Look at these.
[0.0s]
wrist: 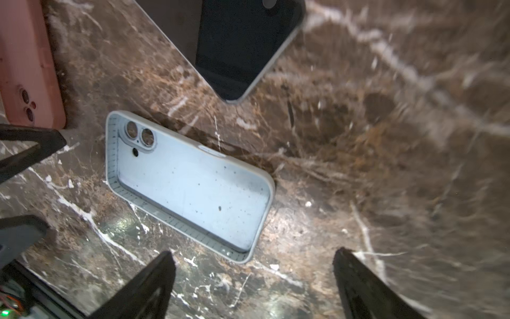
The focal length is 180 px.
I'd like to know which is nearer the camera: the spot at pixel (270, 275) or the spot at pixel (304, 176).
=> the spot at pixel (304, 176)
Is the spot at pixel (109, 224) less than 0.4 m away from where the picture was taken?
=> yes
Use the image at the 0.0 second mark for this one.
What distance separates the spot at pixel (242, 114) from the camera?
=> 0.126 m
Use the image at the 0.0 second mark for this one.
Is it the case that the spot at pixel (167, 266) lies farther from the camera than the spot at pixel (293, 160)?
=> no
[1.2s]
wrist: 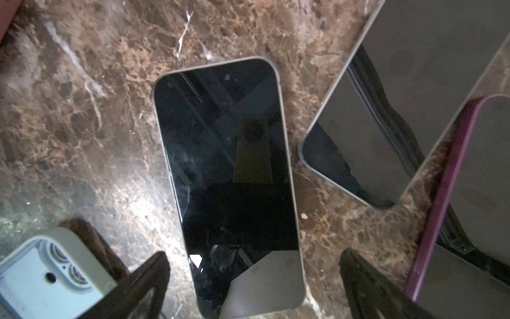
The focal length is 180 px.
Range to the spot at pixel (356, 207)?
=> 0.118 m
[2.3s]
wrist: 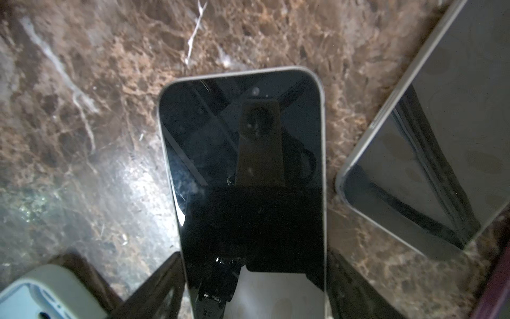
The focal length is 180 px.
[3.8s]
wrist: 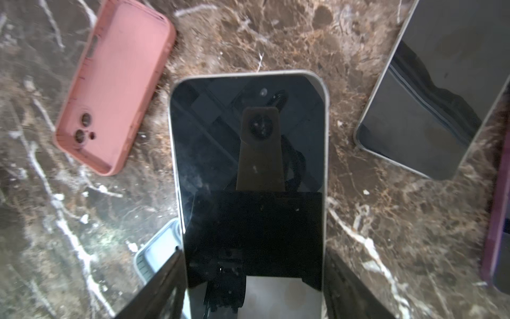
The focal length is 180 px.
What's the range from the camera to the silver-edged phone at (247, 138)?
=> 0.079 m
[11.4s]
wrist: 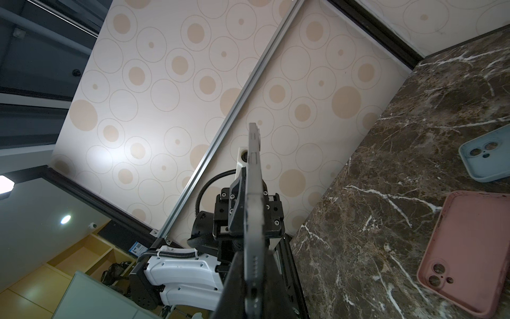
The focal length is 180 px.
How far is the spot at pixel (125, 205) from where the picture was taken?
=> 0.709 m
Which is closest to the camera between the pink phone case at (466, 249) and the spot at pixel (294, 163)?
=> the pink phone case at (466, 249)
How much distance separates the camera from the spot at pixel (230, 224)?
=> 0.229 m
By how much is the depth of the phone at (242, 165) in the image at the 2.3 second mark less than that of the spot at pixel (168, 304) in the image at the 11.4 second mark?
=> 0.297 m
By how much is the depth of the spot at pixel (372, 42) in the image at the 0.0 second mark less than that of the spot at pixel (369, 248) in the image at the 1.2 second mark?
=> 0.025 m
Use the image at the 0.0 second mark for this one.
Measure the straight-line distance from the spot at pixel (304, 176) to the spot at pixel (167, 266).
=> 0.092 m
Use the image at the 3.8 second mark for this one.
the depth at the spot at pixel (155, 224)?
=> 0.174 m
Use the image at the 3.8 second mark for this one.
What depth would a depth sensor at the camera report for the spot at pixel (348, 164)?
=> 0.141 m
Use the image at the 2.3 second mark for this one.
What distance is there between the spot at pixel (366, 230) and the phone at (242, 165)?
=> 0.073 m
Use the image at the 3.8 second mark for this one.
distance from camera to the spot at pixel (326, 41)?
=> 0.141 m
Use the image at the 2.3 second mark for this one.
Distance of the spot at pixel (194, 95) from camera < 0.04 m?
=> no
